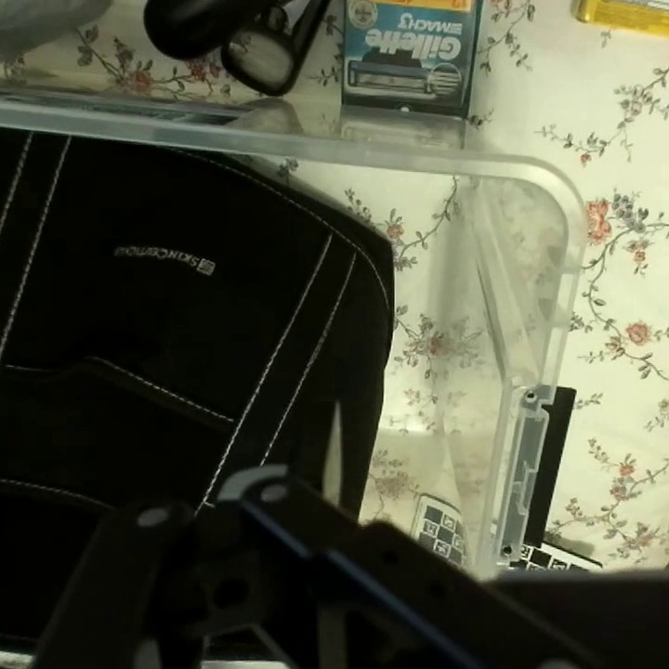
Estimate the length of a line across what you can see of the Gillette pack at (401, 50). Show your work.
Physical size: about 9.2 cm
Edge pixels: (343, 44), (470, 59)
Size in the image = sqrt((470 - 343)^2 + (59 - 44)^2) = 128 px
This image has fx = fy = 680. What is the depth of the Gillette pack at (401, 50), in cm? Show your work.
Depth = focal length * physical size / size in the image = 680 * 9.2 / 128 = 48.9 cm
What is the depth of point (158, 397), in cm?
42.2
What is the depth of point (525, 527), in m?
0.430
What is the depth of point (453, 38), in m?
0.485
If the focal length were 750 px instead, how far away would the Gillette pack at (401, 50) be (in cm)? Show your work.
Depth = focal length * physical size / size in the image = 750 * 9.2 / 128 = 53.9 cm
